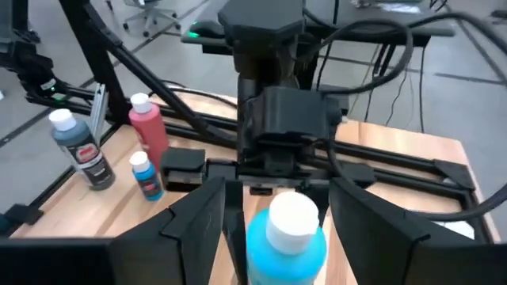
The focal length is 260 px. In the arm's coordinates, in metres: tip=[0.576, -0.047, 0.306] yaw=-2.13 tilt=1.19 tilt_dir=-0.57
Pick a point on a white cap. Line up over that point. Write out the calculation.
White cap: pixel (293, 220)
Spot straight below the gripper: (271, 233)
Gap right in the image ≈ 0.011 m
Gap up in the image ≈ 0.005 m
Image right, in the arm's axes = (cos(yaw), sin(yaw)) = (cos(-2.13), sin(-2.13)) = (-0.531, -0.848)
Image up, in the arm's axes = (-sin(yaw), cos(yaw)) = (0.848, -0.531)
Move = gap right × image right + gap up × image up = 0.011 × (-0.531, -0.848) + 0.005 × (0.848, -0.531) = (-0.002, -0.012) m
New position = tip + move = (0.576, -0.047) + (-0.002, -0.012) = (0.574, -0.059) m
Length of the move = √((-0.002)² + (-0.012)²) = 0.012 m
Already lined up (within 0.02 m)? 0.012 < 0.02, so yes
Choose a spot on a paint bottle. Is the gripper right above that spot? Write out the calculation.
Paint bottle: pixel (73, 137)
Spot straight below the gripper: (271, 233)
Gap right in the image ≈ -0.281 m
Gap up in the image ≈ 0.225 m
Image right, in the arm's axes = (cos(yaw), sin(yaw)) = (cos(-2.13), sin(-2.13)) = (-0.531, -0.848)
Image up, in the arm's axes = (-sin(yaw), cos(yaw)) = (0.848, -0.531)
Move = gap right × image right + gap up × image up = -0.281 × (-0.531, -0.848) + 0.225 × (0.848, -0.531) = (0.340, 0.119) m
New position = tip + move = (0.576, -0.047) + (0.340, 0.119) = (0.916, 0.072) m
Length of the move = √(0.340² + 0.119²) = 0.360 m
Lined up (within 0.02 m)? 0.360 ≥ 0.02, so no
